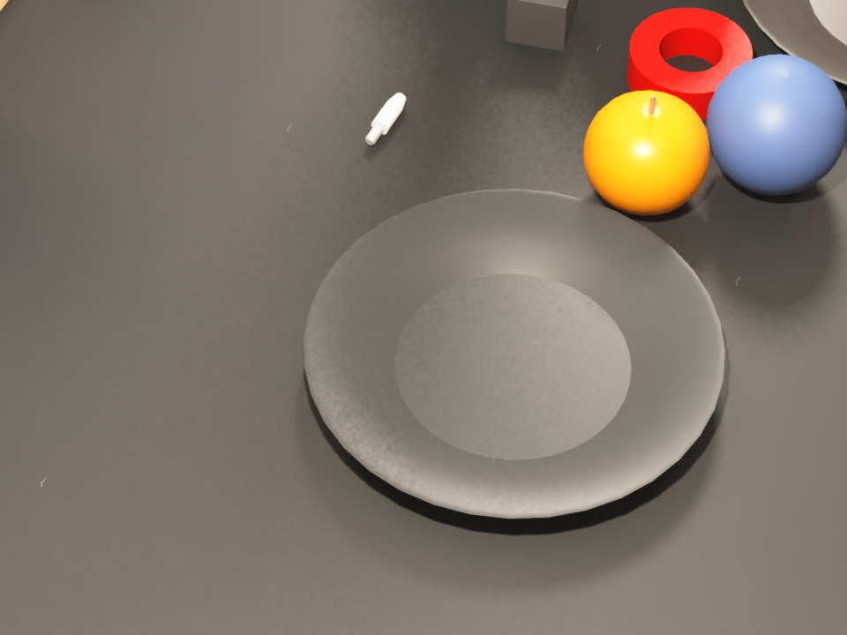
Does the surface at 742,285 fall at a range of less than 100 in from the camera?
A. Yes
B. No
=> A. Yes
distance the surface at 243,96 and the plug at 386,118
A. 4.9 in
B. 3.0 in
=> B. 3.0 in
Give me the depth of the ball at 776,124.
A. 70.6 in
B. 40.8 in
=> B. 40.8 in
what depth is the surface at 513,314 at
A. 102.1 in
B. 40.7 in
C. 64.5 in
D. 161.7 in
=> B. 40.7 in
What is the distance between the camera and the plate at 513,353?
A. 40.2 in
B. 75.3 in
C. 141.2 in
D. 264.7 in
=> A. 40.2 in
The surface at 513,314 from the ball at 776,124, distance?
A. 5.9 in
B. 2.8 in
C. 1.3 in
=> A. 5.9 in
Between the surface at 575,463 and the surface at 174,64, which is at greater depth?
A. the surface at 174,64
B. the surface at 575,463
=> A. the surface at 174,64
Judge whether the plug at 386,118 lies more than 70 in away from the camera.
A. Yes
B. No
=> B. No
